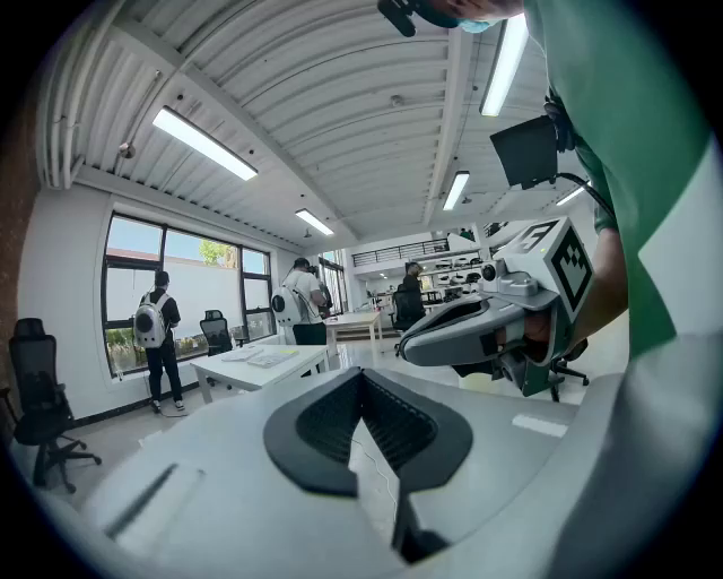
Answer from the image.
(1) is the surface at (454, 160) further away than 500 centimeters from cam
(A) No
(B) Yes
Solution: (A) No
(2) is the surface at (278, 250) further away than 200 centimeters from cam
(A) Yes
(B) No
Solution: (A) Yes
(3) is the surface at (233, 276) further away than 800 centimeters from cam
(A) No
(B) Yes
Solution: (A) No
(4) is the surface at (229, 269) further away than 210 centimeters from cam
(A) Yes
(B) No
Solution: (A) Yes
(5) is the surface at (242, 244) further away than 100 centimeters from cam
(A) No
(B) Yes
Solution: (B) Yes
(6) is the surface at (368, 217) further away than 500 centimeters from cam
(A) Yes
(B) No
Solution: (B) No
